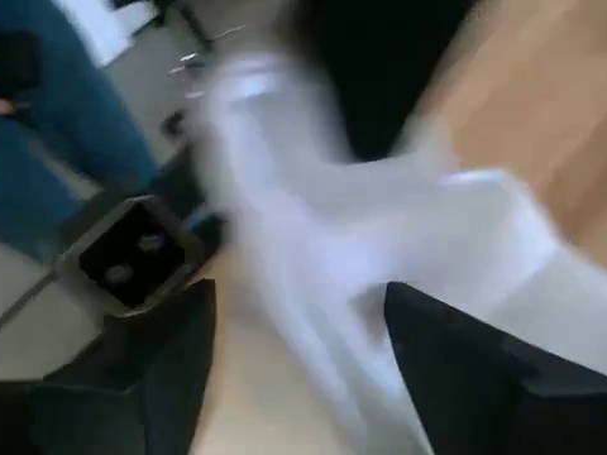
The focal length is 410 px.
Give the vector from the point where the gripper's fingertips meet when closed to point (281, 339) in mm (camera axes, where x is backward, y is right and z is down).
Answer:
(-46, -9, 24)

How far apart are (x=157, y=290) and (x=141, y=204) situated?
1.53 inches

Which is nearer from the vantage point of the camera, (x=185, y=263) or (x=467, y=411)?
(x=467, y=411)

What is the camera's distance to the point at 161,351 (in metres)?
0.06

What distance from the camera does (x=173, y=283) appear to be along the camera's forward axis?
171mm

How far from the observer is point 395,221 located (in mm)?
141

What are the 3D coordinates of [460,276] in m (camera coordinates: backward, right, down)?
(-0.137, 0.050, 0.016)

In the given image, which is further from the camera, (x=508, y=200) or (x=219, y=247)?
(x=219, y=247)

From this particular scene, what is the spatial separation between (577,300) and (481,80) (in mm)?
119

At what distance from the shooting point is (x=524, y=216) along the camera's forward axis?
0.468 ft

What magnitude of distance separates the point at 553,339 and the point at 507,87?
0.12 m

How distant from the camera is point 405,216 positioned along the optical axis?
0.14 meters

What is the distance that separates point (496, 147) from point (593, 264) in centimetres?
6.3

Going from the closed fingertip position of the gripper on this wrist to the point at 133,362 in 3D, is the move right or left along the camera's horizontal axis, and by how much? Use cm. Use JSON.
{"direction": "left", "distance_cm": 2.6}

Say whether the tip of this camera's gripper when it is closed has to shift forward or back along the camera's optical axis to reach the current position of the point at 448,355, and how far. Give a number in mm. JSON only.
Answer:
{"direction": "back", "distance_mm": 30}

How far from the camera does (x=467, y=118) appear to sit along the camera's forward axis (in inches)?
7.54

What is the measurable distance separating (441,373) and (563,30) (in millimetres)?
197

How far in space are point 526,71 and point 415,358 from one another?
16.4 centimetres

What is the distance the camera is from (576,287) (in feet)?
0.42

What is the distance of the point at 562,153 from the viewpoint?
163 millimetres

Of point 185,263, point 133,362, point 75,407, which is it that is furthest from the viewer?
point 185,263

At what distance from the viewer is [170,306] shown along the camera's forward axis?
0.08 metres

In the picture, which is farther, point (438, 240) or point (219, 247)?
point (219, 247)

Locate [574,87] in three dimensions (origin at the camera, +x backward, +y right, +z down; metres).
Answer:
(-0.181, 0.112, -0.058)

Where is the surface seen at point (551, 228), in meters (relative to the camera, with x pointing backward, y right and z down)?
(-0.143, 0.082, 0.000)

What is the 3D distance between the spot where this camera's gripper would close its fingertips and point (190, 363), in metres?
0.04

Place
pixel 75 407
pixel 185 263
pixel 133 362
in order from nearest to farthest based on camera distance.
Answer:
pixel 75 407 < pixel 133 362 < pixel 185 263
